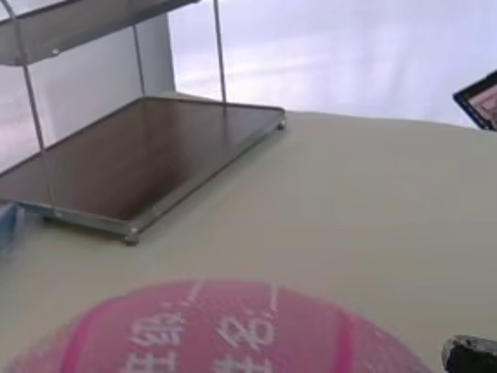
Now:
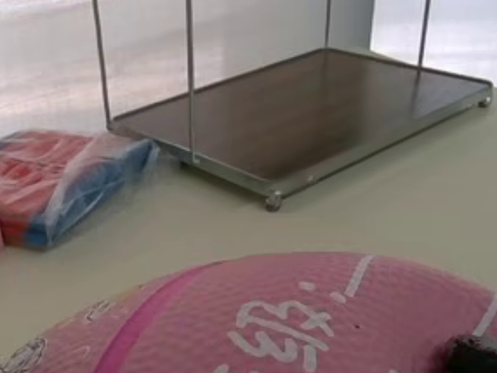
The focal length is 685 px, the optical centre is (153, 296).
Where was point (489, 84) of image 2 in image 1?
[281, 110]
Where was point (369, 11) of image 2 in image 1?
[168, 53]
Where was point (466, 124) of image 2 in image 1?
[271, 145]
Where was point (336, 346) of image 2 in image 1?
[216, 320]
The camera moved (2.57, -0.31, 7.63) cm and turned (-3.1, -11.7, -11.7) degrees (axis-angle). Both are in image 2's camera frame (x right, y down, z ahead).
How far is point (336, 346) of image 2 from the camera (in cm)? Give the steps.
Match in image 1: (216, 320)
Lens distortion: small
Corrected for the turn = (216, 320) rotated by (3.1, 11.7, 11.7) degrees = (358, 311)
Parallax in y = 311 - 346 = -35 px
Pixels from centre = 311 - 296 = 15 px
Depth = (focal length · move down - pixels from centre · move ahead) / parallax = (685 · (-0.31) - 15 · 7.63) / (-35) = (-212.35 - 114.45) / (-35) = -326.8 / (-35) = 9.3 cm
